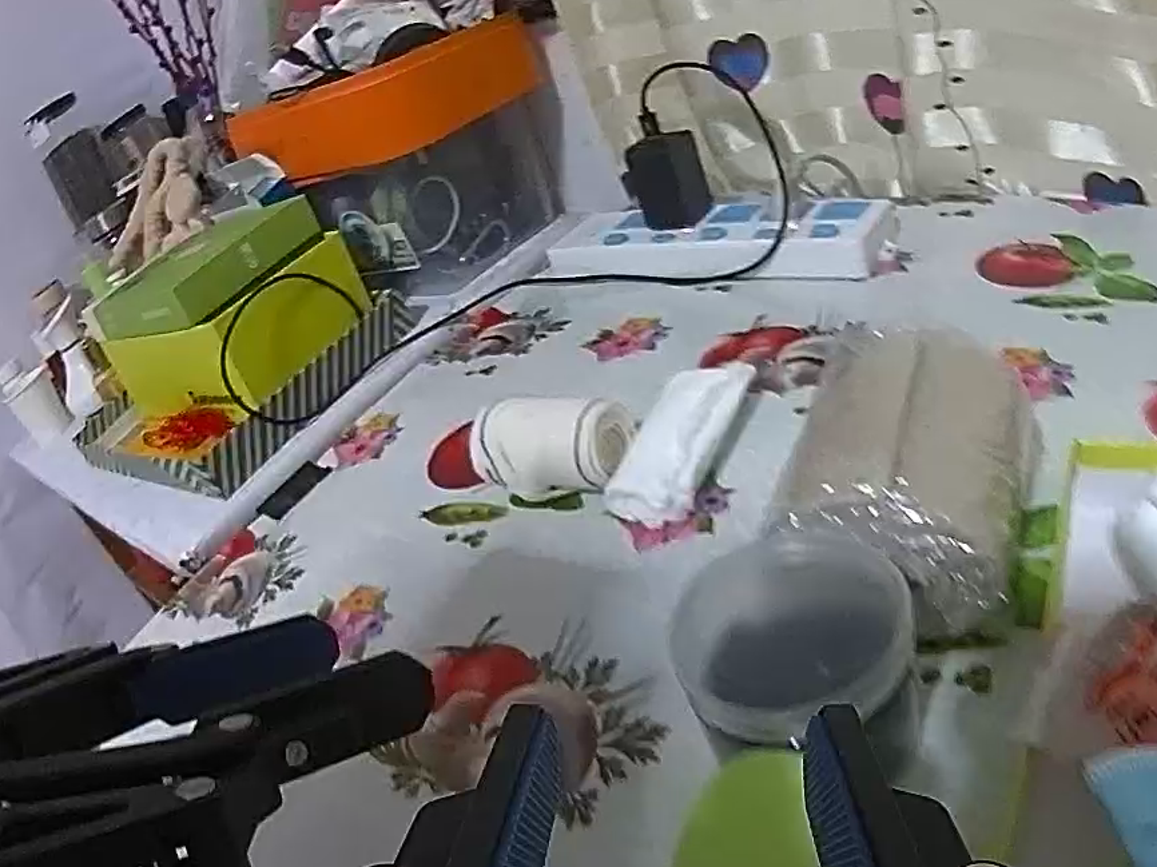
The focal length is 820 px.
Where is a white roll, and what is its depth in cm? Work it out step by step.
Location: (541, 449)
Edge pixels: (551, 398), (551, 496)
Span in pixels = 496 − 398 = 98 px
Physical span ≈ 4.6 cm
Distance from the camera = focal length × physical span ÷ span in pixels = 820 × 4.6 ÷ 98 = 38.5 cm
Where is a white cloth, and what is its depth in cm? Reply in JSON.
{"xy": [682, 437], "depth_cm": 37.4}
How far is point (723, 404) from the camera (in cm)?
39.2
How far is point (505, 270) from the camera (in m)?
0.69
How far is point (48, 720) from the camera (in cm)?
15.3
